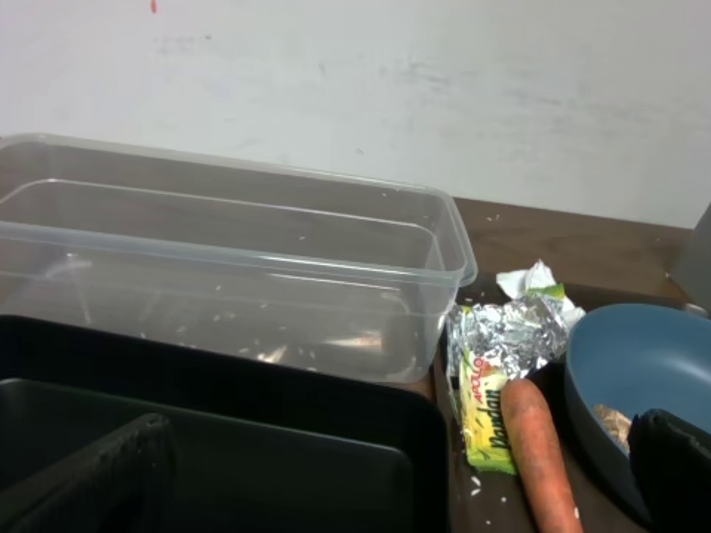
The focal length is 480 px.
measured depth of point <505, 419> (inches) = 11.5
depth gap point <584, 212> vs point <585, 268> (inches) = 5.1
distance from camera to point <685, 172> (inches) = 23.9
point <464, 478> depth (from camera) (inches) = 10.7
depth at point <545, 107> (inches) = 22.3
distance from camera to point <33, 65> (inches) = 22.1
